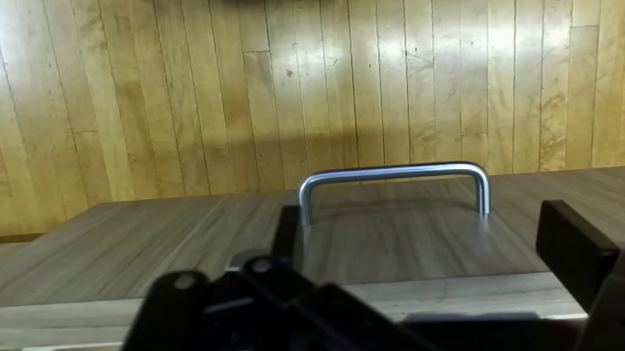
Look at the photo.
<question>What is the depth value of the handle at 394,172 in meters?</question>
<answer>0.245</answer>
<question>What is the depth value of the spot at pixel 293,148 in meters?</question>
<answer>1.018</answer>
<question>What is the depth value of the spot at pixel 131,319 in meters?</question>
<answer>0.188</answer>
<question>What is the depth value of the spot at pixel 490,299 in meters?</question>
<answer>0.177</answer>
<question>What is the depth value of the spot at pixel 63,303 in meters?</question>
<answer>0.188</answer>
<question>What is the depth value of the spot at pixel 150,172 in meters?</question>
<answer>1.051</answer>
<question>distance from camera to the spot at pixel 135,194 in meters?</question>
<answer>1.065</answer>
